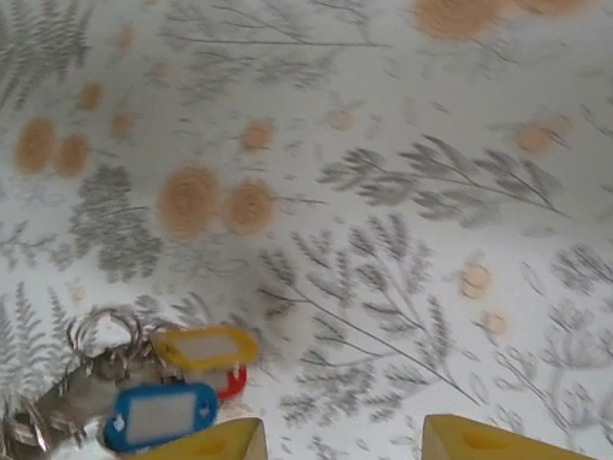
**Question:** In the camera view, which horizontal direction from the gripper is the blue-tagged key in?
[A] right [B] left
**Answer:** [B]

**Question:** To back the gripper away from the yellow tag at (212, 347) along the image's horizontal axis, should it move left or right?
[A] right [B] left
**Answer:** [A]

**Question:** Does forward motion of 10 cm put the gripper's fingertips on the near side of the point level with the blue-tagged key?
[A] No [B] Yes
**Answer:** [A]

